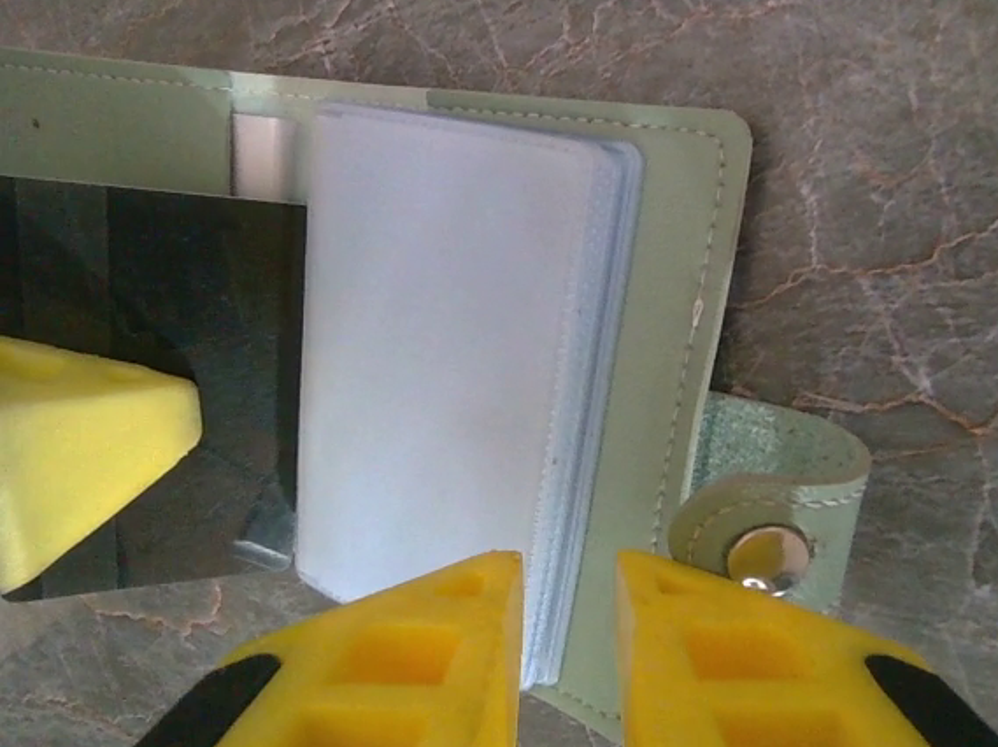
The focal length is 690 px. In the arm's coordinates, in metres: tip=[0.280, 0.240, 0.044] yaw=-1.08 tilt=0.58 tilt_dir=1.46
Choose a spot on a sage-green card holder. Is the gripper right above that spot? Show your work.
Sage-green card holder: at (698, 470)
Where the gripper would land: (634, 523)
Gap right in the picture ≈ 0.009 m
Gap up in the picture ≈ 0.009 m
Picture right, in the arm's axes = (cos(yaw), sin(yaw)) = (cos(-1.08), sin(-1.08)) = (0.471, -0.882)
Picture up, in the arm's axes = (-sin(yaw), cos(yaw)) = (0.882, 0.471)
Move = gap right × picture right + gap up × picture up = 0.009 × (0.471, -0.882) + 0.009 × (0.882, 0.471) = (0.012, -0.004) m
Target = tip + move = (0.280, 0.240) + (0.012, -0.004) = (0.292, 0.236) m
Distance to move = √(0.012² + (-0.004)²) = 0.013 m
Lined up (within 0.02 m)? 0.013 < 0.02, so yes
